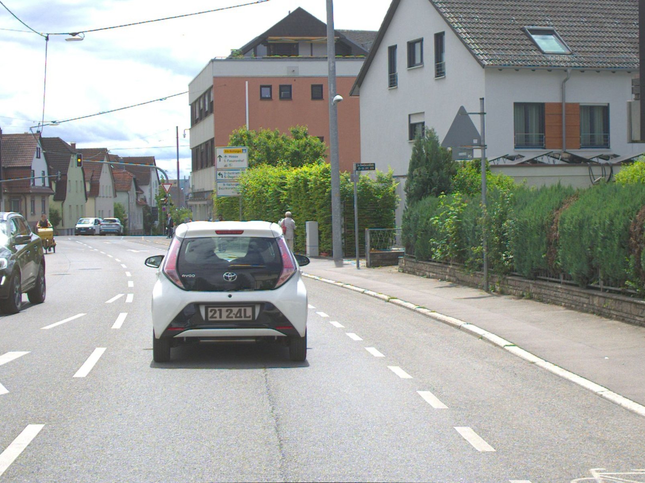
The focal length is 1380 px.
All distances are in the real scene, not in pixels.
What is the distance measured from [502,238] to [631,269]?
6.57m

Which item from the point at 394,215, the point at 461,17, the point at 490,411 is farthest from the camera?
the point at 461,17

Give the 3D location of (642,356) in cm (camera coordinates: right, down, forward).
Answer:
(338, 121, 1462)

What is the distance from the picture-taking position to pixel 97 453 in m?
8.93

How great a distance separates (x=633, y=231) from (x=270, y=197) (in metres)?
39.5

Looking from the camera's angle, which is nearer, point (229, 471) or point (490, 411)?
point (229, 471)

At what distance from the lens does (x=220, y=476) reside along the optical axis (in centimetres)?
813

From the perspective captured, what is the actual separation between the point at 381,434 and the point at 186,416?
1635mm

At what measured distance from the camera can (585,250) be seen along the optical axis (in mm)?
20042

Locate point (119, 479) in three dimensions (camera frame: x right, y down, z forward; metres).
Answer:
(-1.17, 1.37, 7.96)

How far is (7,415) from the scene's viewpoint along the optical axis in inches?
418

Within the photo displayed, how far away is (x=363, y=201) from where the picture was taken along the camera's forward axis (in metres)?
44.9

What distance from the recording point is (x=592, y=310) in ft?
64.8

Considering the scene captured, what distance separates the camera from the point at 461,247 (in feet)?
91.7

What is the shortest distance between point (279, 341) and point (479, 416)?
11.0 feet

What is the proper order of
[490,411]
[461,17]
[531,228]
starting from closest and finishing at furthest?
1. [490,411]
2. [531,228]
3. [461,17]

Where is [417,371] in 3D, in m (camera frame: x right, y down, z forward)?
(0.94, 1.28, 13.68)

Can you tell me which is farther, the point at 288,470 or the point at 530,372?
the point at 530,372

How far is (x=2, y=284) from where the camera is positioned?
71.1 feet

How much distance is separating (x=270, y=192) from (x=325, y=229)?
34.9 feet

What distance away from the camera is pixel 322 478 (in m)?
8.14

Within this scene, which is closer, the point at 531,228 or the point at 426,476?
the point at 426,476

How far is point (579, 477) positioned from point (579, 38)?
44441 mm
